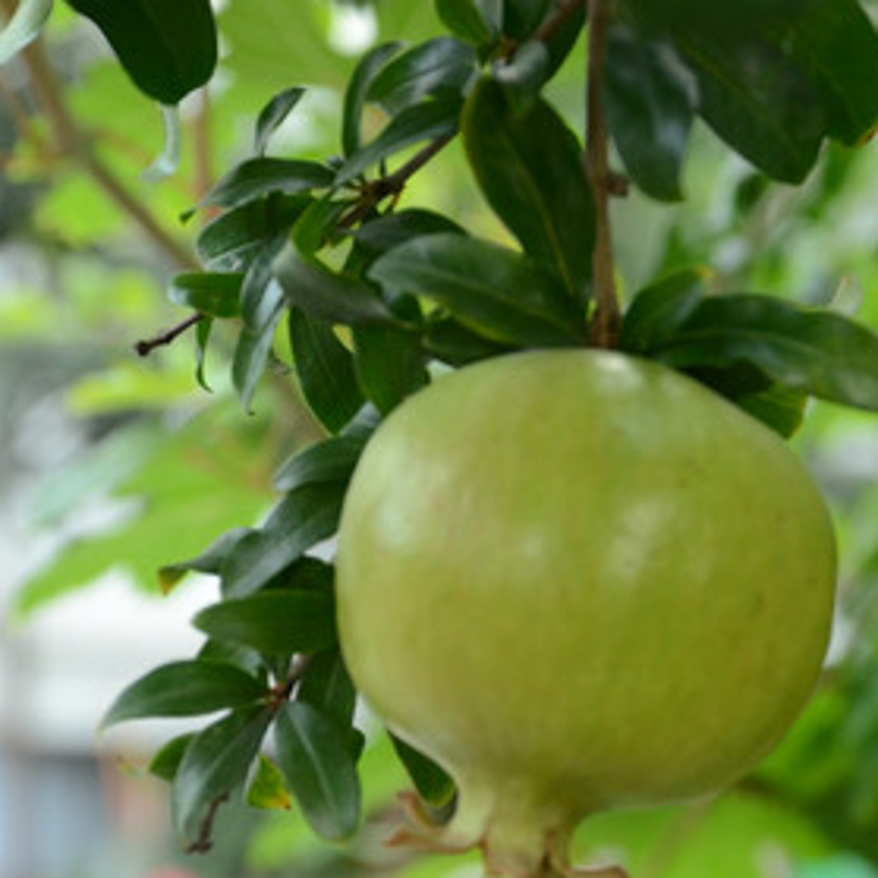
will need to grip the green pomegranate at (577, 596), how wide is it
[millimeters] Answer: 82 millimeters
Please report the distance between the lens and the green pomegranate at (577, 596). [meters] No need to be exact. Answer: 0.38 meters
